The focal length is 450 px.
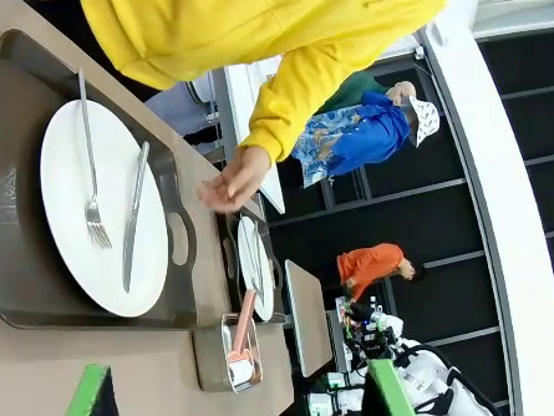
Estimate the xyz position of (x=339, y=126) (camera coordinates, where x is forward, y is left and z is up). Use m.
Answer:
(2.220, -0.312, 0.406)

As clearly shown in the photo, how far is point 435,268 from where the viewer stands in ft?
12.343

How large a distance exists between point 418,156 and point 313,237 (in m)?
1.209

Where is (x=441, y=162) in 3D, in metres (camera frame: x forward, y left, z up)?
(3.867, -1.470, 0.420)

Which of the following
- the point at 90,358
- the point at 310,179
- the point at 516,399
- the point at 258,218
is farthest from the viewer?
the point at 516,399

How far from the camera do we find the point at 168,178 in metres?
0.699

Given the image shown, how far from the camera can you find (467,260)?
369.8 cm

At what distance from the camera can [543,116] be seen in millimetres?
3595

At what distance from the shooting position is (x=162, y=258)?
1.947ft

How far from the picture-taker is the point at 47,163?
0.414 meters

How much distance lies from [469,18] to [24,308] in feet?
13.969

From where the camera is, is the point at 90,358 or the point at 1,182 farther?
the point at 90,358

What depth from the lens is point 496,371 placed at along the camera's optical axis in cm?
351.0

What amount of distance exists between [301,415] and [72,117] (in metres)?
1.860

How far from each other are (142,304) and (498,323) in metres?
3.800

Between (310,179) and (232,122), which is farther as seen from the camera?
(310,179)

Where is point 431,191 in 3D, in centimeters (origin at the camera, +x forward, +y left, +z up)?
(386.1, -136.8, 16.4)

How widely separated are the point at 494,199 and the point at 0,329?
383.8 cm

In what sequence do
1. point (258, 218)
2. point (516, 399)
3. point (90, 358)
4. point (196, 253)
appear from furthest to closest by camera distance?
point (516, 399) > point (258, 218) > point (196, 253) > point (90, 358)

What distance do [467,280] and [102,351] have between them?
374.8 centimetres

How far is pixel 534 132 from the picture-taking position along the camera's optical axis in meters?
3.597

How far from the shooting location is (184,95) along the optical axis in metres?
3.121

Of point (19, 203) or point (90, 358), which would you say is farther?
point (90, 358)
